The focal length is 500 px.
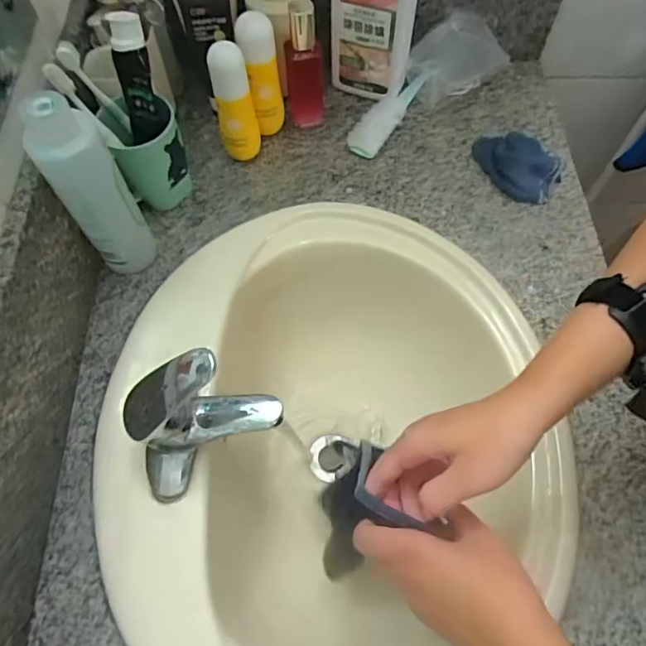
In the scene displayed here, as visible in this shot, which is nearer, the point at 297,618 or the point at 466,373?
the point at 297,618

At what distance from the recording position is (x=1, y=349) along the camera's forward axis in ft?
1.301

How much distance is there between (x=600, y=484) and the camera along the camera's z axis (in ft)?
1.566

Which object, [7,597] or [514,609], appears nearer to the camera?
[514,609]

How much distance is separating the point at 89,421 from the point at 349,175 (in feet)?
1.360

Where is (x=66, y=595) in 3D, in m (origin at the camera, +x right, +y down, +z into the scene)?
(-0.224, 0.238, 0.441)

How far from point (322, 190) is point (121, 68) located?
0.254m

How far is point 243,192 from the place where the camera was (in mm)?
632

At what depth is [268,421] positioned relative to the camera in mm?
451

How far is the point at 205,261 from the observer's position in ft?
1.893

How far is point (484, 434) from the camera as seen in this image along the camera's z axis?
1.067 ft

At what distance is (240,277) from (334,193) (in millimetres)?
167

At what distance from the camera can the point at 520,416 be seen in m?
0.327

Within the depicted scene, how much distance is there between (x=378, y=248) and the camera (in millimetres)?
594

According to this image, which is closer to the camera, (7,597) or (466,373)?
(7,597)

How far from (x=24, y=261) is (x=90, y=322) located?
13.5 centimetres

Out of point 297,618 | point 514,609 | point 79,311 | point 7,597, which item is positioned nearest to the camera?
point 514,609

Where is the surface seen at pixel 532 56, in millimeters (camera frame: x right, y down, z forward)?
(300, -381, 722)

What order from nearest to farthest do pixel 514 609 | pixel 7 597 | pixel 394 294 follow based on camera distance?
pixel 514 609, pixel 7 597, pixel 394 294

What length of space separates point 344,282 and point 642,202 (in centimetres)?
75.4

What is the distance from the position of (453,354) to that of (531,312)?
0.105 m

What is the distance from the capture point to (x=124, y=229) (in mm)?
522

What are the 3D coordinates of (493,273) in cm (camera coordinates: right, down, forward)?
(19.6, -5.7, 58.0)
